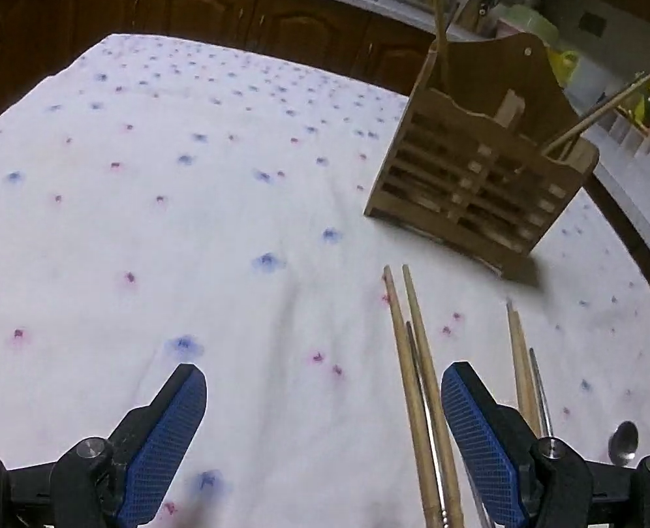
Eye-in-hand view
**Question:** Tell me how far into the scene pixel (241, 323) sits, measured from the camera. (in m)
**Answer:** 0.215 m.

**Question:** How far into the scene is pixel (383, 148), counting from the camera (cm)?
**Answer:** 41.4 cm.

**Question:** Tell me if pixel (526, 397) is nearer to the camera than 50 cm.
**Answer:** Yes.

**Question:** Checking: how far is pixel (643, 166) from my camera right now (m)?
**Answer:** 0.767 m.

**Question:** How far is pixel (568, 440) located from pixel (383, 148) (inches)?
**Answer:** 12.9 in.

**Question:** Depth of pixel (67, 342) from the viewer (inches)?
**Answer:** 6.7 in.

